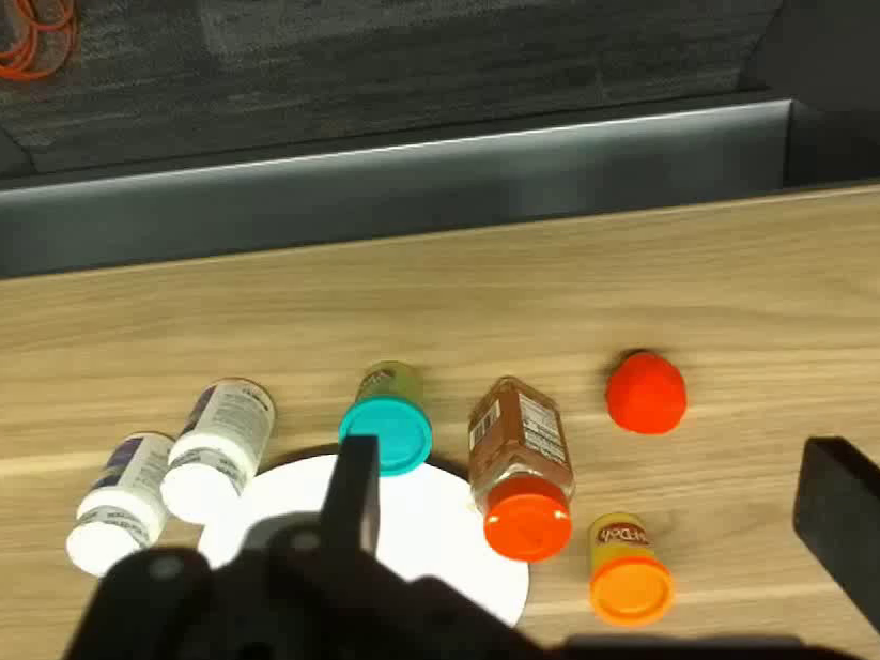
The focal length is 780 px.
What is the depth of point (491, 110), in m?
1.43
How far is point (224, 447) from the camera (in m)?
0.41
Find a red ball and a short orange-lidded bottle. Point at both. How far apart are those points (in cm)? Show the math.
Red ball: at (647, 389), depth ≈ 43.0 cm
Short orange-lidded bottle: at (519, 445), depth ≈ 40.5 cm
Gap in the image plane ≈ 7.8 cm
Depth gap = 43.0 - 40.5 = 2.5 cm
Distance = sqrt(gap in the image plane^2 + depth gap^2) = sqrt(7.8^2 + 2.5^2) = 8.2 cm
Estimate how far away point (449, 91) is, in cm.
141.5
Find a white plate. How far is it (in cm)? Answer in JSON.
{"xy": [433, 545], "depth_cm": 53.3}
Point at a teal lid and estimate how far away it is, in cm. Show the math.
Pixel: (385, 416)
Edge pixels: (357, 402), (423, 462)
Span in pixels = sqrt((423 - 357)^2 + (462 - 402)^2) = 89 px
Real span ≈ 5.0 cm
Depth = focal length * real span / span in pixels = 780 * 5.0 / 89 = 43.8 cm
